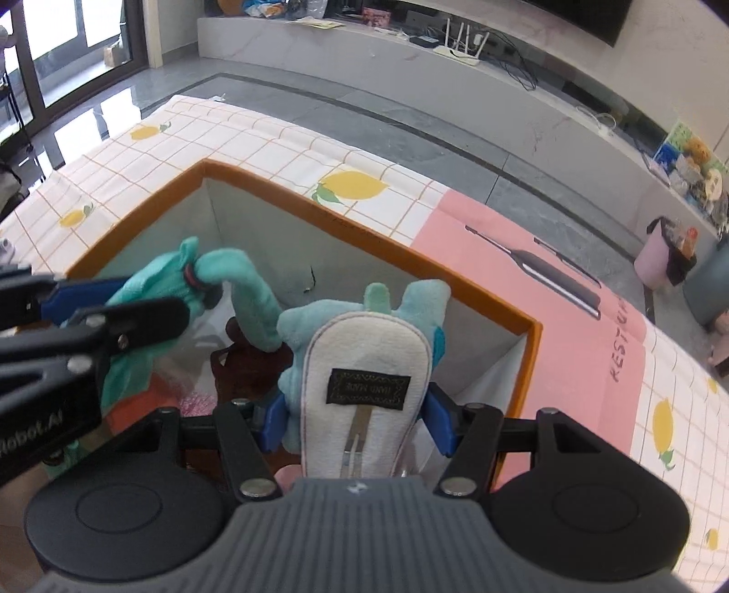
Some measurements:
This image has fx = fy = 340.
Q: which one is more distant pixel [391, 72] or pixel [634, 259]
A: Pixel [391, 72].
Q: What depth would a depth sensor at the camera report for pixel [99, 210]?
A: 276 mm.
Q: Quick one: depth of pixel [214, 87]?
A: 1276 mm.
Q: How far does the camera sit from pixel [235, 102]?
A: 1191 mm.
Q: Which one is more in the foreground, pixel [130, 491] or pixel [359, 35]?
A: Pixel [130, 491].
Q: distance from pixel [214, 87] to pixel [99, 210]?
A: 1435 mm.
